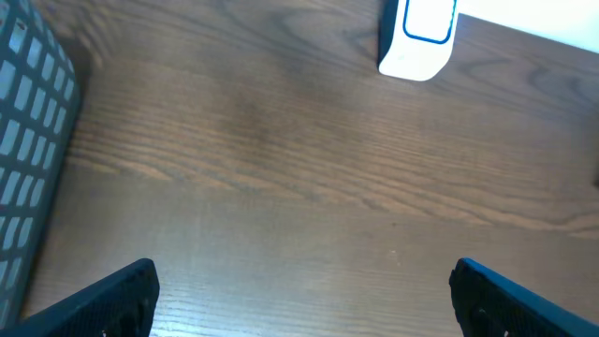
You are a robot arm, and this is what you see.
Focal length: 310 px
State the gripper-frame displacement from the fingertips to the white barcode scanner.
right by 6.1 inches; up by 2.8 inches; forward by 14.8 inches

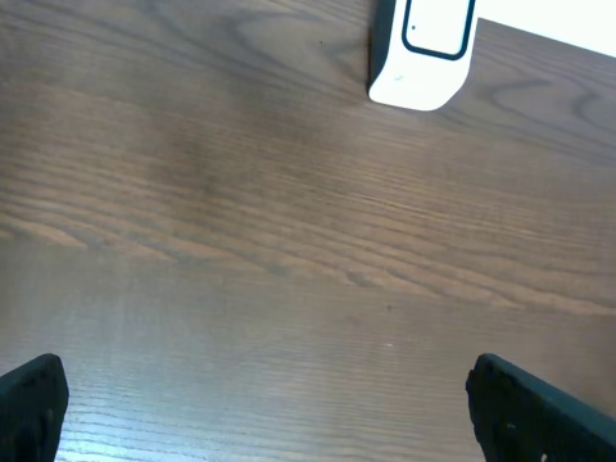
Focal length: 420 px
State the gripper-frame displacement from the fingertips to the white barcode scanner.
right by 6.1 inches; up by 2.9 inches; forward by 14.8 inches

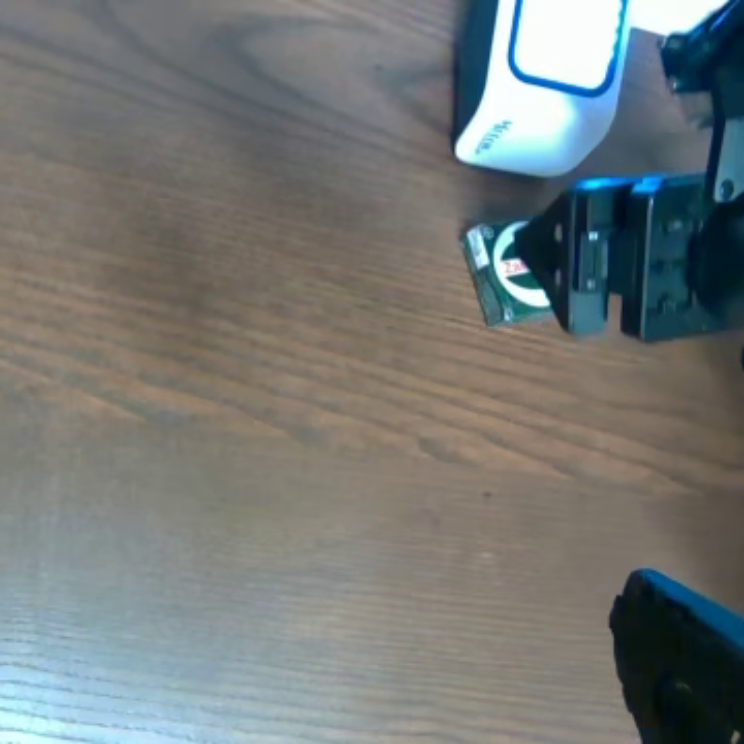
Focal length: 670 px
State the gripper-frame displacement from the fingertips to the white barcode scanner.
right by 6.1 inches; up by 2.8 inches; forward by 14.7 inches

